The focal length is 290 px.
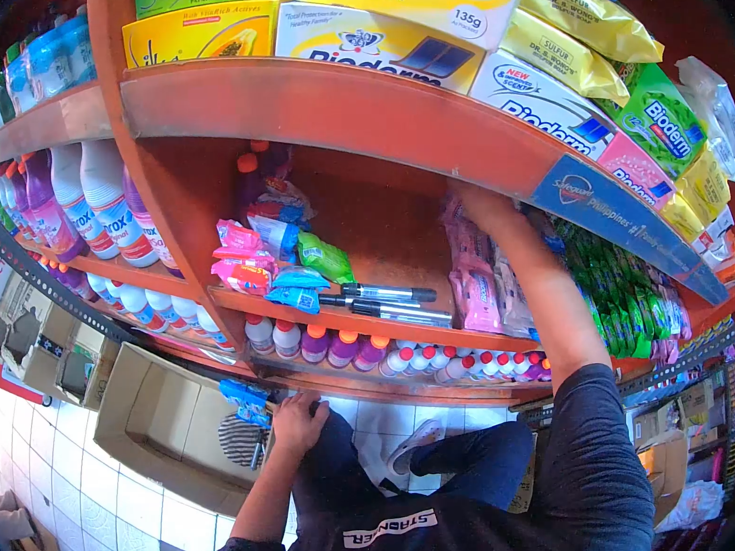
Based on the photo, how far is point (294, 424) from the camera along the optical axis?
41.9 centimetres

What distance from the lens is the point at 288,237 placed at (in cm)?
32.1

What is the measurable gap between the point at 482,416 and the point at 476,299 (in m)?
0.812

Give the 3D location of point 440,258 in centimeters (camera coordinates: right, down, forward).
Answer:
(11.8, -2.8, 45.5)

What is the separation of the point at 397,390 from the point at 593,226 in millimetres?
844

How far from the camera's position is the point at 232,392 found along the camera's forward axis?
1.848 feet

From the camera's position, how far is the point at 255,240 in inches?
11.77

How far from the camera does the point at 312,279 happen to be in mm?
314

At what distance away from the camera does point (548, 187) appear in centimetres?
15.1

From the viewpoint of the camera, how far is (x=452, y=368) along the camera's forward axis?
0.575m

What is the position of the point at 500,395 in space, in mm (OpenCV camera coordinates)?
(505, 449, 941)

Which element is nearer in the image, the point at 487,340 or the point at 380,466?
the point at 487,340

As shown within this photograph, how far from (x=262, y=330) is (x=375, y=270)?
0.241 metres

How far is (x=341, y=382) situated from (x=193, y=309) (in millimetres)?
565

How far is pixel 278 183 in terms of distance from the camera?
0.360 metres

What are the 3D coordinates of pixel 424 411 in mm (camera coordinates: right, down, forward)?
(202, 476, 917)

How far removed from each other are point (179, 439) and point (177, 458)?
7.2 centimetres

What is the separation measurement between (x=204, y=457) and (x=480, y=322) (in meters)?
0.883

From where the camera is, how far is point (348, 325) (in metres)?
0.474
